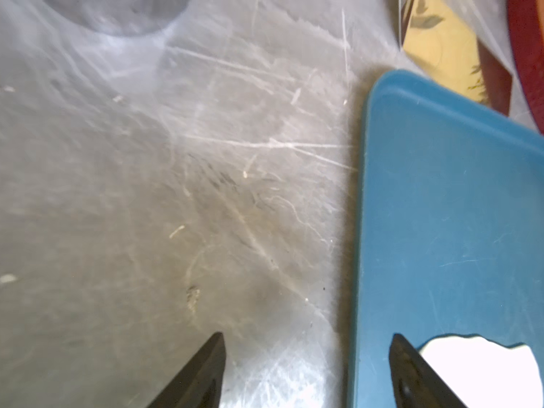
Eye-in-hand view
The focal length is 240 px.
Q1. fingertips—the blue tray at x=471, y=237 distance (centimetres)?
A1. 15.7 centimetres

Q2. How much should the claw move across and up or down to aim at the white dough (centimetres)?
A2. 13.4 centimetres to the right / 8.8 centimetres down

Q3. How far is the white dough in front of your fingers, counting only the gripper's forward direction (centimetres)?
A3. 4.2 centimetres

